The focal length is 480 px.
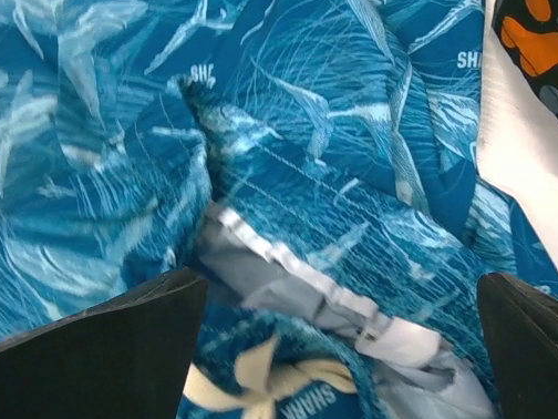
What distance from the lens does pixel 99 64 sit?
1.007 feet

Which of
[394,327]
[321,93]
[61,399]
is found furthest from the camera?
[321,93]

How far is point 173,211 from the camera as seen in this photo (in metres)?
0.243

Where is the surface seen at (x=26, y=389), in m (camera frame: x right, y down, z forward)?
(-0.036, 0.026, 0.074)

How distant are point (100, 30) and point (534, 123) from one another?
10.19 inches

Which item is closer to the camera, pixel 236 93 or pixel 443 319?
pixel 443 319

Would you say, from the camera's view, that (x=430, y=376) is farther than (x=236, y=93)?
No

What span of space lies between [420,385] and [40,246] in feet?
0.641

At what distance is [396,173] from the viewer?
219 mm

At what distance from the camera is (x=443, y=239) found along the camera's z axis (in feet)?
0.651

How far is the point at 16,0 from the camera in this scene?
12.89 inches

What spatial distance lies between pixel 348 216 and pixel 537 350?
0.392ft

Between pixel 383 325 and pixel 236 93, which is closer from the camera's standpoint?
pixel 383 325

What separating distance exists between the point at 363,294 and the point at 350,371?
34mm

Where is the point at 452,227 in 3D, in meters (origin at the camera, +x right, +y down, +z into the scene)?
(0.082, 0.009, 0.216)

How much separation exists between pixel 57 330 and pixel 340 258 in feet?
0.424

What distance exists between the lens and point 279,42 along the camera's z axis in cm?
24.4

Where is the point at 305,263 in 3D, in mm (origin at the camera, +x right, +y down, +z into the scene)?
(12, 23, 206)

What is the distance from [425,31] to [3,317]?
10.19 inches

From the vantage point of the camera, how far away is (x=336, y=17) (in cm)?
22.8

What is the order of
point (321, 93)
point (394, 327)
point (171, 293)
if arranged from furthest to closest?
point (321, 93)
point (394, 327)
point (171, 293)

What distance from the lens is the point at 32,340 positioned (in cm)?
8.8

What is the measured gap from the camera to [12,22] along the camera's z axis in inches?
12.60
